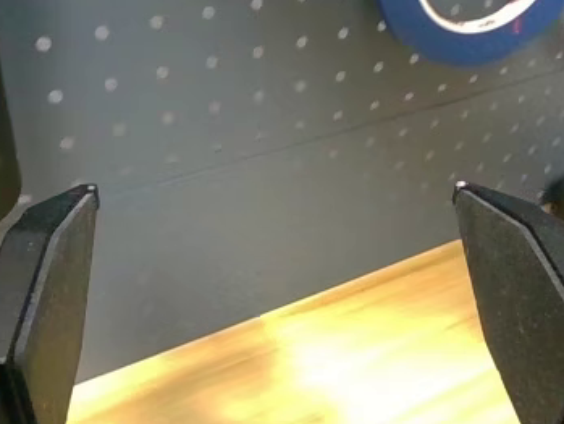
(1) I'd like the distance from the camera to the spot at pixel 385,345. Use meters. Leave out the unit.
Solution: 0.415
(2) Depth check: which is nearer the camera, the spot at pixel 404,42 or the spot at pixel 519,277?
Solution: spot at pixel 519,277
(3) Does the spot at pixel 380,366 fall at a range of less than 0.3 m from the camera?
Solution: nope
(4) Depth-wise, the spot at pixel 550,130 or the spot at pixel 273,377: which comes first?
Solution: spot at pixel 273,377
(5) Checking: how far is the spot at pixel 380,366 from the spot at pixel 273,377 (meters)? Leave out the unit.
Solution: 0.067
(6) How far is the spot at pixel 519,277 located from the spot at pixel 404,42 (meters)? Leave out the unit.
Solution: 0.239
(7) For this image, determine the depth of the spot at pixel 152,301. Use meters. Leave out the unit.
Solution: 0.371
